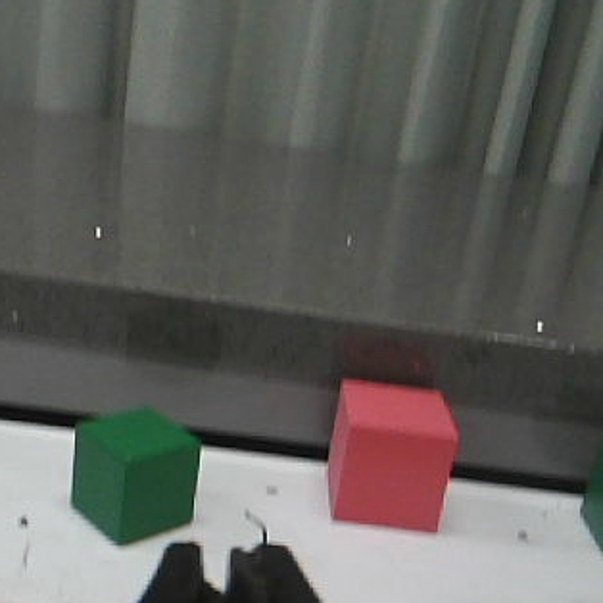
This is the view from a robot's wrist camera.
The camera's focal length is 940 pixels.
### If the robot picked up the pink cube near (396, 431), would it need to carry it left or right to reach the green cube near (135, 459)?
left

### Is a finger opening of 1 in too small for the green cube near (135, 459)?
Yep

